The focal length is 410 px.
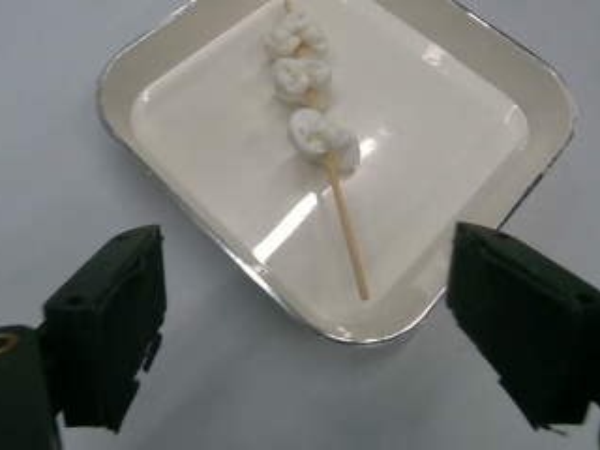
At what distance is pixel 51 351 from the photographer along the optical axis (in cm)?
6.2

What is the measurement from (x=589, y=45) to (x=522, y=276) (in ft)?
0.632

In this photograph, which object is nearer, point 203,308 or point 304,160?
point 203,308

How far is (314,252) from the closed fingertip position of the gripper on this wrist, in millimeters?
39

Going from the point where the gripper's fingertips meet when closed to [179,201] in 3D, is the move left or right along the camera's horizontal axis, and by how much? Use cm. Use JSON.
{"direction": "left", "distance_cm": 4.1}

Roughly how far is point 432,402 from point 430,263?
48 millimetres

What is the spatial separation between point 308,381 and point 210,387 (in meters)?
0.032

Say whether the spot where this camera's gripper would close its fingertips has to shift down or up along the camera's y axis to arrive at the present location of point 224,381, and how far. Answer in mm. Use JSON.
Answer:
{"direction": "down", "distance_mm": 45}

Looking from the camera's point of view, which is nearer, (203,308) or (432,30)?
(203,308)

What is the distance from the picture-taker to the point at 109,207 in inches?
5.84

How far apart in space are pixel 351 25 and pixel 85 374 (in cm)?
18.7

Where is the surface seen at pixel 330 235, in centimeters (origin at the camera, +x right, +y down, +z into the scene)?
(1.1, 0.4, 15.4)

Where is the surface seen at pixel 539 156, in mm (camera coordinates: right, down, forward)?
(95, -28, 171)

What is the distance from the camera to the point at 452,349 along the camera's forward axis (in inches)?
5.75

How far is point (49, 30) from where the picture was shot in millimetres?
175

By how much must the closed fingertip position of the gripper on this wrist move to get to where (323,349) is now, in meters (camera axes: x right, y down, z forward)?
(0.008, 0.036, 0.027)

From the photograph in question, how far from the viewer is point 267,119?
0.169 meters

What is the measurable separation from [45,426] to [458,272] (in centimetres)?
8.5

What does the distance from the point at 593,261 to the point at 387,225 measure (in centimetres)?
8.1

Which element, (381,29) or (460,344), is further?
(381,29)

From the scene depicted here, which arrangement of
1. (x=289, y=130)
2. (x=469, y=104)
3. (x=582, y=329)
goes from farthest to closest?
(x=469, y=104) > (x=289, y=130) > (x=582, y=329)

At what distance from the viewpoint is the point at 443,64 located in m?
0.192

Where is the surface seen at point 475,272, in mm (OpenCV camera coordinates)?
(37, 10, 91)

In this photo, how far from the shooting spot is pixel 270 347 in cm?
13.8

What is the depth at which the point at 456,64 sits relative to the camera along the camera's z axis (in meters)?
0.193

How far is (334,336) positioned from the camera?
125 mm

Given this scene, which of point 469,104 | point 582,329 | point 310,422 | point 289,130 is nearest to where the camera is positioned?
point 582,329
